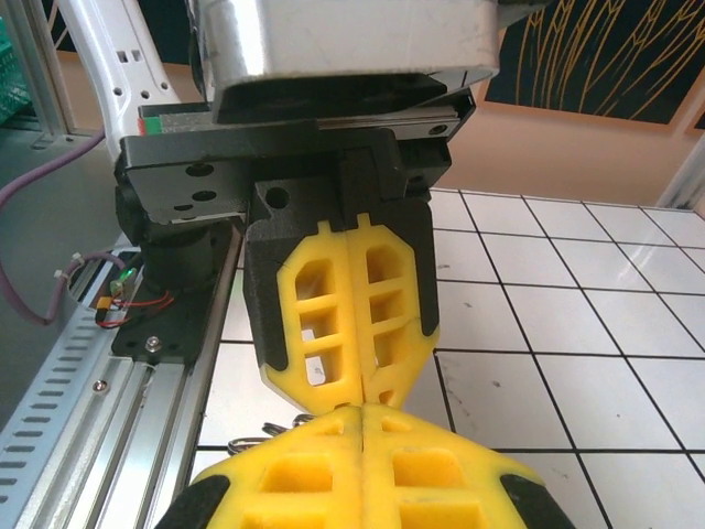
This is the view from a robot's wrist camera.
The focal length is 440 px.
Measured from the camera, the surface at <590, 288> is 516 millimeters away.
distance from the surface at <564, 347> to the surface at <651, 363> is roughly 90 millimeters
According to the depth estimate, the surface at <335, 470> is 66 millimeters from the camera.
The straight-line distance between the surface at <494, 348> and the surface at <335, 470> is 388 millimeters.
